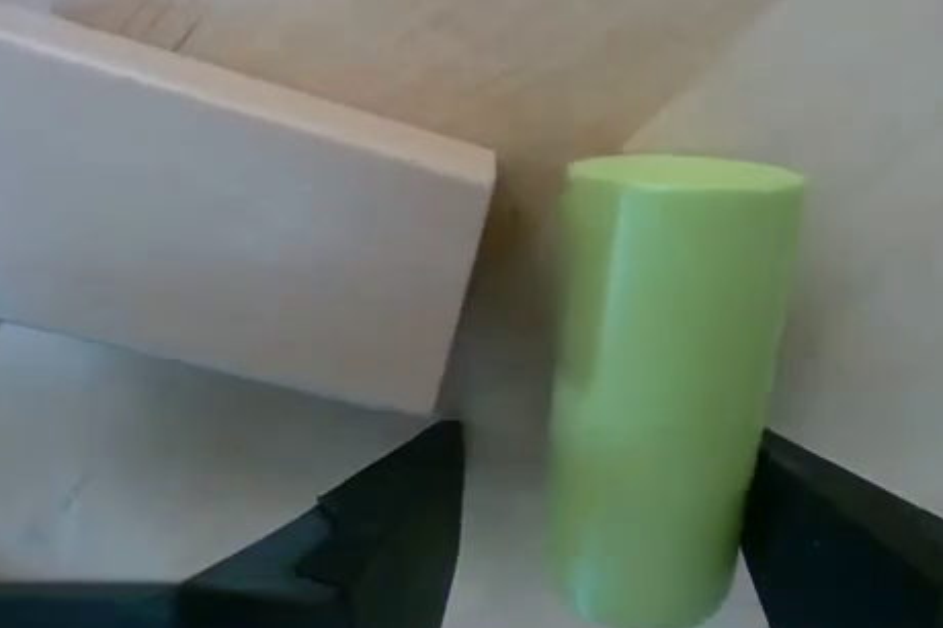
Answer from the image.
Q: If this image were mirrored top-to-bottom, would the tan bar then be to the left or right of the light green cylinder block at pixel column 675, row 395?
A: left
Q: With x increasing to the right across the image, is the x-coordinate of the light green cylinder block at pixel column 675, row 395 less than that of the tan bar?
A: no
